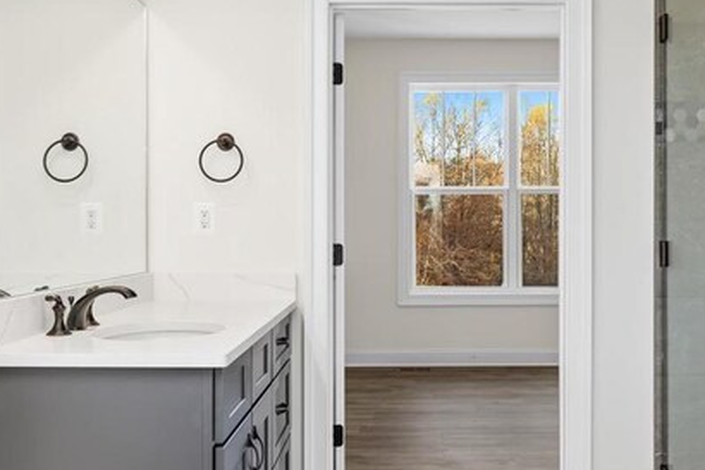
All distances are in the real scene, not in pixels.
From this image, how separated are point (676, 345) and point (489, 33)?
3.72 m

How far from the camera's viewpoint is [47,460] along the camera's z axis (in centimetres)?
175

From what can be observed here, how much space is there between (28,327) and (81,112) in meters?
0.76

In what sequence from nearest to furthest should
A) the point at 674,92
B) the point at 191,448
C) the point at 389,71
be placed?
the point at 191,448 < the point at 674,92 < the point at 389,71

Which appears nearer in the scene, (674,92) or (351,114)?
(674,92)

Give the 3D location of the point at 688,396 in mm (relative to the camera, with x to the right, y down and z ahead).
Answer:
(1201, 577, 2577)

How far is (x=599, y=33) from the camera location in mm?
2823

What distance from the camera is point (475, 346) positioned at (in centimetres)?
611

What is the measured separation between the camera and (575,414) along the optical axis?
283 cm

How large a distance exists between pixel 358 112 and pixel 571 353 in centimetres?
367

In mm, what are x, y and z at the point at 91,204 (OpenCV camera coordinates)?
(-852, -101, 2505)

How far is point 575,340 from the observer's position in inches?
112

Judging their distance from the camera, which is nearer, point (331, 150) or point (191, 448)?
point (191, 448)

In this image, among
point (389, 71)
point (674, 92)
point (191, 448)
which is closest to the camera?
point (191, 448)

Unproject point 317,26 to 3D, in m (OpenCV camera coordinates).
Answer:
(-0.13, -0.80, 2.88)

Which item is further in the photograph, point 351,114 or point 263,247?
point 351,114

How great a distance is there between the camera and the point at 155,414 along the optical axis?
174 cm

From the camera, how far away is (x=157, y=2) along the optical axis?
9.59 feet

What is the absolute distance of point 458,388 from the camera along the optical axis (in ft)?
17.4

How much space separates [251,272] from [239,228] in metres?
0.18

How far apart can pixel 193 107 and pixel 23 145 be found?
0.91 meters

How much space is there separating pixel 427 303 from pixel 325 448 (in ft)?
10.9

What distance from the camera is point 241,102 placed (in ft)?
9.56
